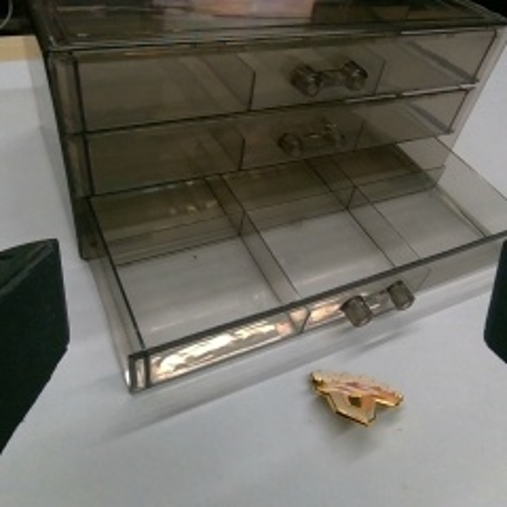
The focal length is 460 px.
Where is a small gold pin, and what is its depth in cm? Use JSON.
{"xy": [353, 393], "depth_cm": 18.4}
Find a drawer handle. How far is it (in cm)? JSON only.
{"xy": [311, 79], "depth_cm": 19.9}
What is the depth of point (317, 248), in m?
0.250
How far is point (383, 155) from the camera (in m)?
0.317
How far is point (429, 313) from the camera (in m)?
0.230
